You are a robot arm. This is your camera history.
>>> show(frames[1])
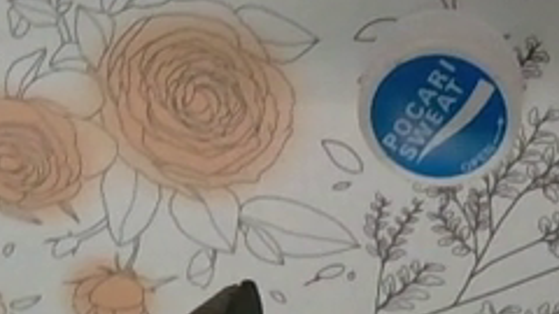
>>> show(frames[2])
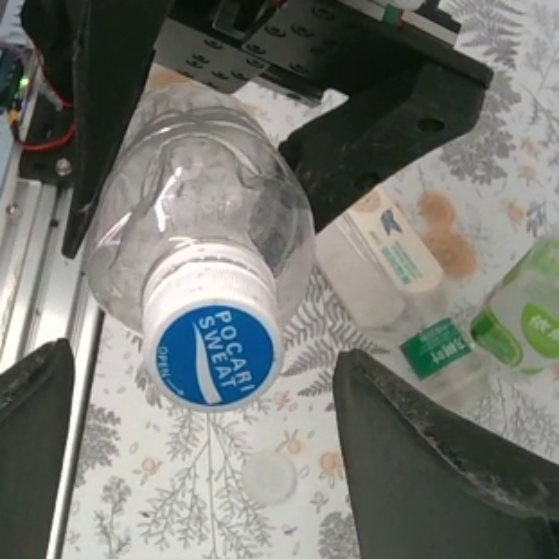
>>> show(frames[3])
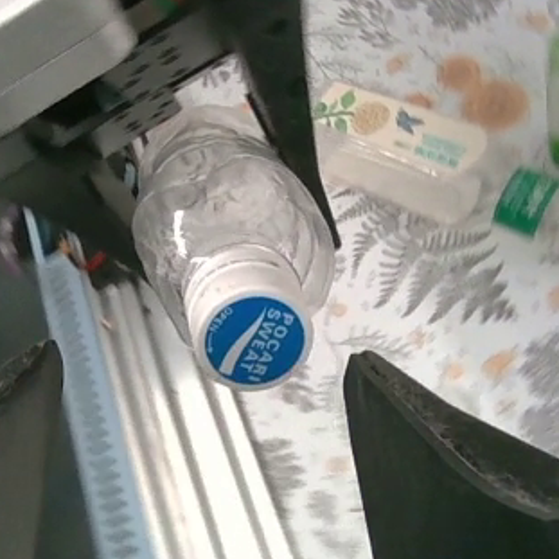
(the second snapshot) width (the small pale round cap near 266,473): 0.036 meters.
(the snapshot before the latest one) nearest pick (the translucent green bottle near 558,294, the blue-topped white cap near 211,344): The blue-topped white cap.
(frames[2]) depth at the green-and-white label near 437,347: 0.465 meters.
